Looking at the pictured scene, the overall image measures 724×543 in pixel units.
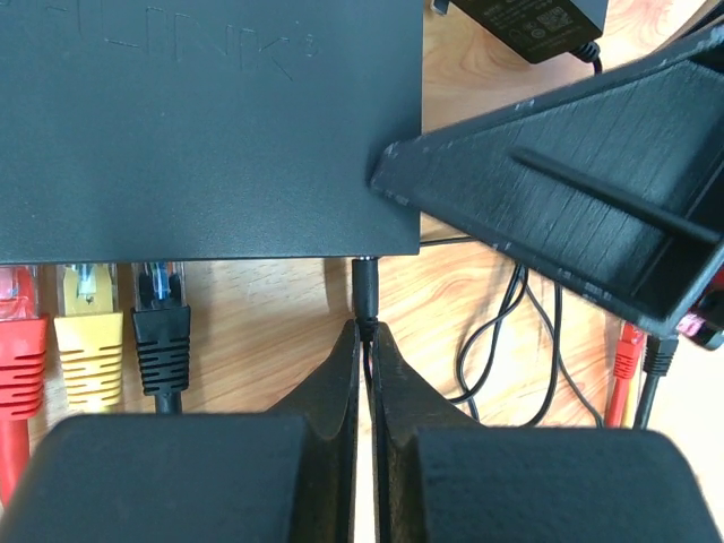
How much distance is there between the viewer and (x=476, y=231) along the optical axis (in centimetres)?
11.0

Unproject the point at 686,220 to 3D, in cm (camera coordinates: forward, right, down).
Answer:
(9.5, 6.9, -1.2)

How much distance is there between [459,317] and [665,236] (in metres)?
0.09

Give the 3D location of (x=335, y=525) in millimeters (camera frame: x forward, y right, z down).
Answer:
(60, -5, 35)

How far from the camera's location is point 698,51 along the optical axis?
90mm

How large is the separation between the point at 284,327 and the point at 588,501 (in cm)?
11.6

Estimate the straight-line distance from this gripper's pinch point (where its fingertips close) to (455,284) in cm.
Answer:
4.5

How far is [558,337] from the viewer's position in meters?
0.20

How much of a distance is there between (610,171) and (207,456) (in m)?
0.10

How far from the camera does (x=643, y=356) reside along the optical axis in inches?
9.41

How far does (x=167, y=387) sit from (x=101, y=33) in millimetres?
79

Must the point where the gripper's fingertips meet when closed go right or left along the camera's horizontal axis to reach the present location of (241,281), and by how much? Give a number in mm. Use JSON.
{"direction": "left", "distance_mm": 37}

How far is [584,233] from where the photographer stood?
104 millimetres

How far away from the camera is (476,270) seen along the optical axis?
0.18 meters

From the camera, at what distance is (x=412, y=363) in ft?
0.54

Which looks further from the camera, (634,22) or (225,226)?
(634,22)

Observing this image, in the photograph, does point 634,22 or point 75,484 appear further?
point 634,22

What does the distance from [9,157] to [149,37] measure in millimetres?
35

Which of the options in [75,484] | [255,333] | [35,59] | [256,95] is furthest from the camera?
[255,333]

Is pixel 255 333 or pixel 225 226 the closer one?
pixel 225 226

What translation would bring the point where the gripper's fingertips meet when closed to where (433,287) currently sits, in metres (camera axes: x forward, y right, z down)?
(0.017, 0.025, -0.015)

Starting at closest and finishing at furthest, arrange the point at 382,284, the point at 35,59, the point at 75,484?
the point at 75,484 → the point at 35,59 → the point at 382,284

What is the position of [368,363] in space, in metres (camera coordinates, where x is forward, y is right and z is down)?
(0.105, 0.000, 0.021)

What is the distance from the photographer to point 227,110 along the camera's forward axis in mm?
98

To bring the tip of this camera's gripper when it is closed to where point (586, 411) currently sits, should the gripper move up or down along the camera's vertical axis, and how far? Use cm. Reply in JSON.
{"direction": "down", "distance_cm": 4.9}

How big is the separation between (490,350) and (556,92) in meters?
0.11

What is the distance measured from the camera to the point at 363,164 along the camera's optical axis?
0.12m
